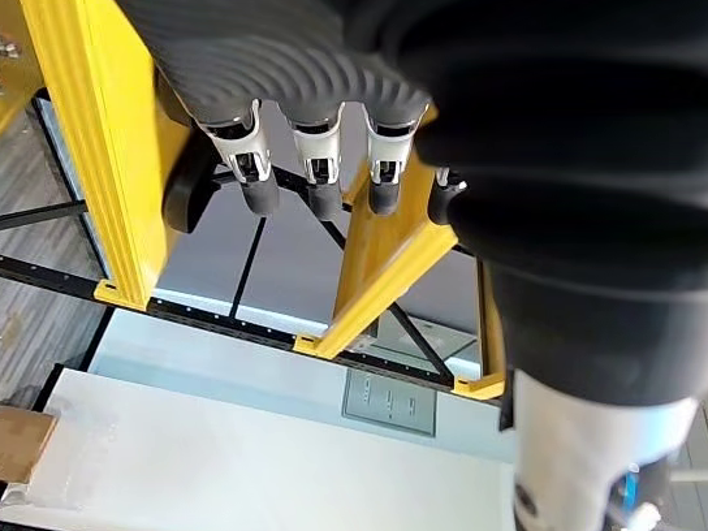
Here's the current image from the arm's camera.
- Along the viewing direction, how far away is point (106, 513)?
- 1572 millimeters.
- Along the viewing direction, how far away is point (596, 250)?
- 54 millimeters.
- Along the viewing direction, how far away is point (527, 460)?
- 73 millimeters.
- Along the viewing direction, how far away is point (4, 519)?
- 1455 millimeters.
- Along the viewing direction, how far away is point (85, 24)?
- 344 millimeters.
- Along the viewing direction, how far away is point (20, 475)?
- 1428 millimeters.
